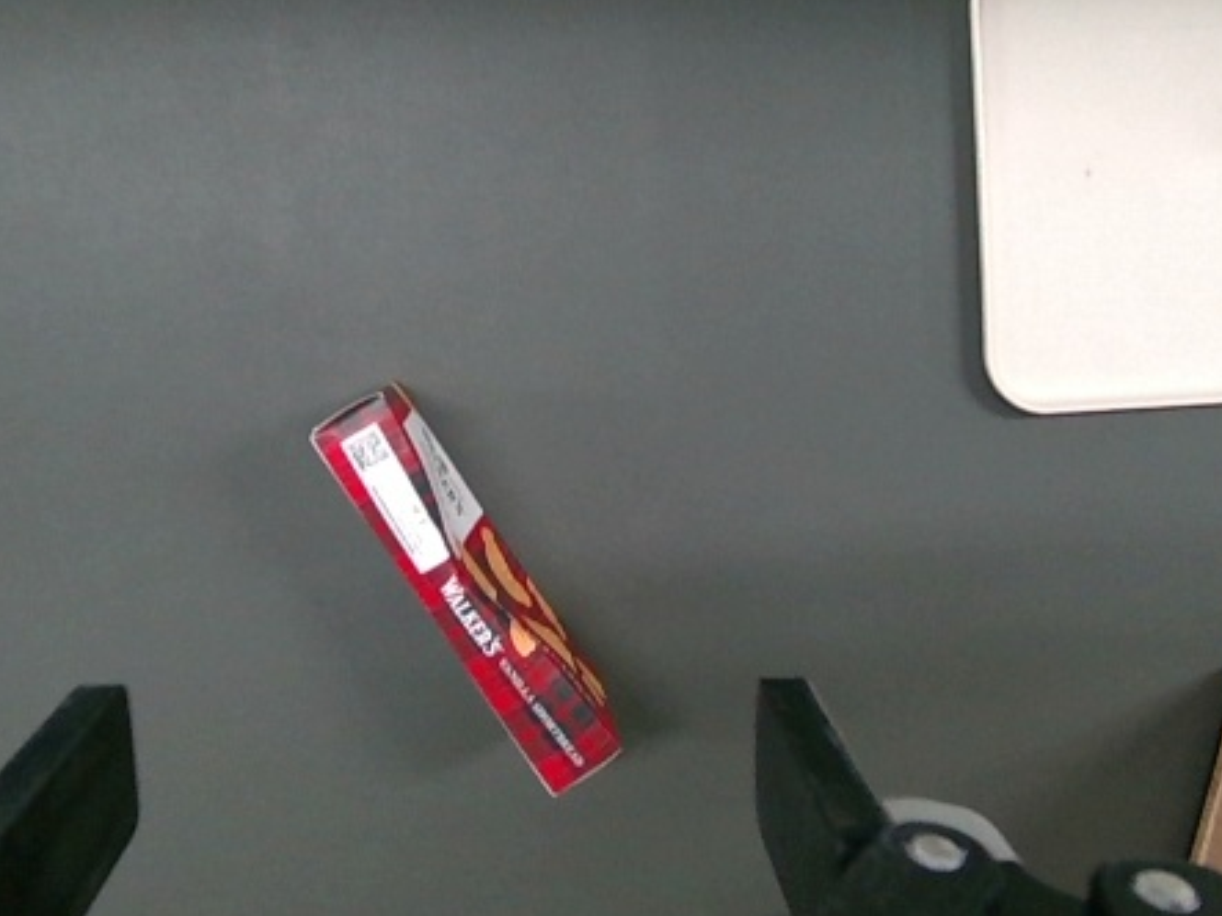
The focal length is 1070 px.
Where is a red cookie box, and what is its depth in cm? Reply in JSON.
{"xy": [467, 591], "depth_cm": 50.3}
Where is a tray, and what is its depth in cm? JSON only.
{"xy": [1170, 197], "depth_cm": 61.1}
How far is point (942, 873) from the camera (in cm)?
9.9
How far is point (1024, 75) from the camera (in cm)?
60.8
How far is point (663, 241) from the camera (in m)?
0.61
